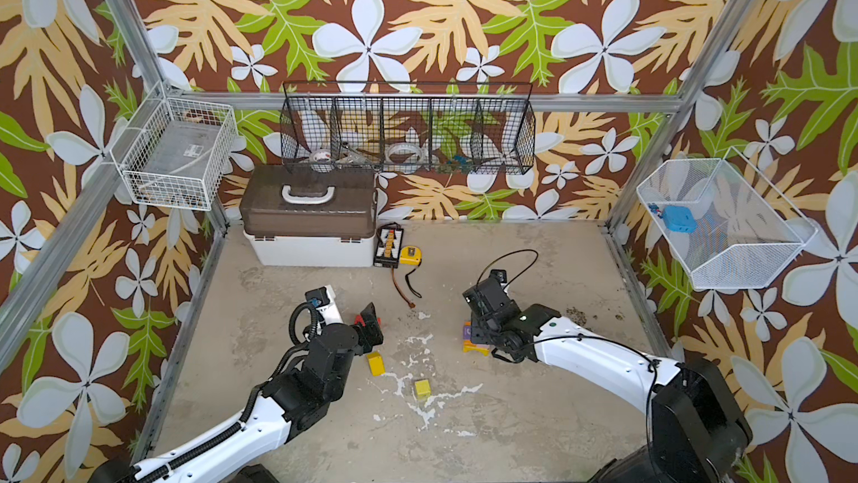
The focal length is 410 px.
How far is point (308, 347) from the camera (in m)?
0.589
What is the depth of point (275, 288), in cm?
108.1
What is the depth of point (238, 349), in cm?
97.3
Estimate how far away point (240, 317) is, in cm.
102.2
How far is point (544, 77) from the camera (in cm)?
92.1
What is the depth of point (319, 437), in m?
0.848
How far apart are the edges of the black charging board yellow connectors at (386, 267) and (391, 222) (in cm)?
15.6
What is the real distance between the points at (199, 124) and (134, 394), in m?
0.615
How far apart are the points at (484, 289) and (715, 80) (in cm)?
71.8
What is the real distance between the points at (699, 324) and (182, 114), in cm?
127.5
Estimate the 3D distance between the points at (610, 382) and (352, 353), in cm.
34.8
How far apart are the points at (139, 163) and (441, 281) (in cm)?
73.2
